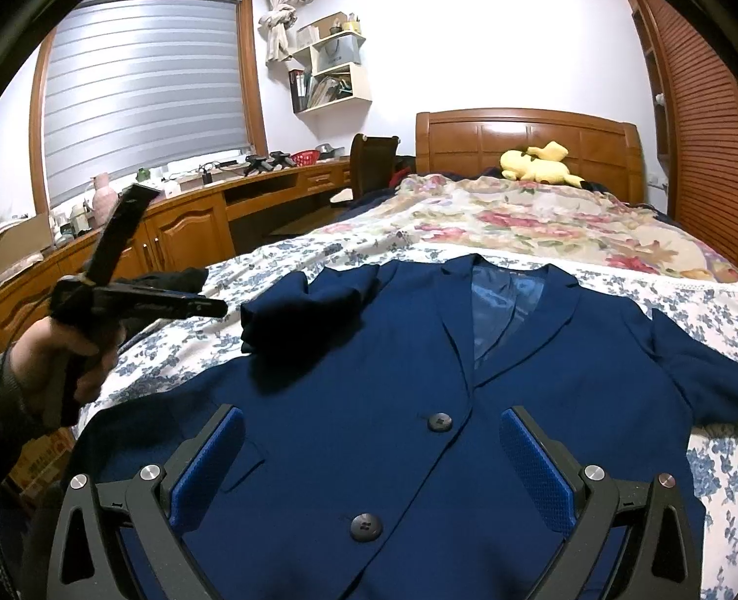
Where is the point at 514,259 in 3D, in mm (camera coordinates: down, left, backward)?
(-81, -278, -537)

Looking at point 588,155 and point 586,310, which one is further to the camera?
point 588,155

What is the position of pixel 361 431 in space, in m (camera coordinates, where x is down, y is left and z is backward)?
(0.101, 0.006, -0.219)

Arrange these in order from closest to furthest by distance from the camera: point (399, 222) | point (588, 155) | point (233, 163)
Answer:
point (399, 222) → point (588, 155) → point (233, 163)

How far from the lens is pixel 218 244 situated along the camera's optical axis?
1197mm

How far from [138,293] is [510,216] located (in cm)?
102.8

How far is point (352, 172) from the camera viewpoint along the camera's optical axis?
4.320 ft

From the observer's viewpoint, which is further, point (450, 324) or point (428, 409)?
point (450, 324)

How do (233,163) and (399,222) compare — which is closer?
(399,222)

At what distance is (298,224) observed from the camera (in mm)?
1525

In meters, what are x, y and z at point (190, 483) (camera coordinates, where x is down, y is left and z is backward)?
(0.050, 0.050, -0.063)

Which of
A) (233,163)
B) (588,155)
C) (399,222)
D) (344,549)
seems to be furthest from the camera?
(233,163)

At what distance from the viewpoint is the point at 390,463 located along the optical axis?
188mm

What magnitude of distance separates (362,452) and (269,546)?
0.096 m

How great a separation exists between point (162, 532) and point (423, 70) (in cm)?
223.7

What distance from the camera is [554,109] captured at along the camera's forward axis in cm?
127.3

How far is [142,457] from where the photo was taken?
18.1 centimetres

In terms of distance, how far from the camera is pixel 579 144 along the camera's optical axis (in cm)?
124.1

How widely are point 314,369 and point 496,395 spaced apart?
0.568 feet

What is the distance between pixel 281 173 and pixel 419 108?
1.036 metres

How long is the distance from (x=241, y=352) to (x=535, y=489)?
365 mm

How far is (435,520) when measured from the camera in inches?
5.45

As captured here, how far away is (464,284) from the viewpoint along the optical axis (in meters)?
0.444
